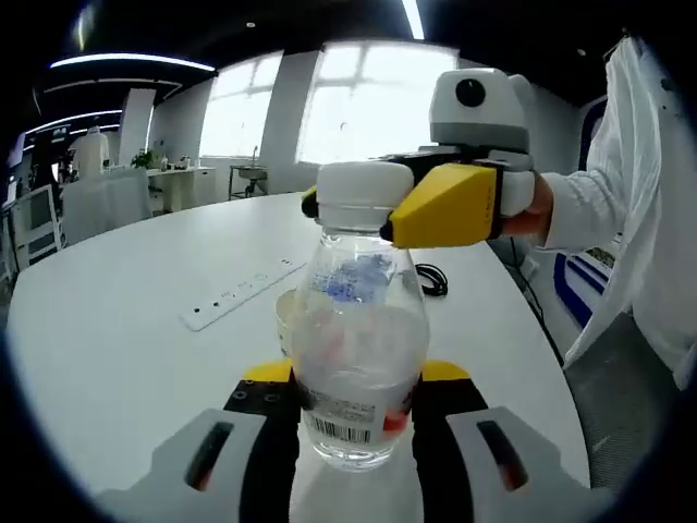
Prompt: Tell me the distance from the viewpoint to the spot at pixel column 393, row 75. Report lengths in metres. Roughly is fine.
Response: 2.0 m

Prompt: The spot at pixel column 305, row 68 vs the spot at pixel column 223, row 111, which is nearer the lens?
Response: the spot at pixel column 305, row 68

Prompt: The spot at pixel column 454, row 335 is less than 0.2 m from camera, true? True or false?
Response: false

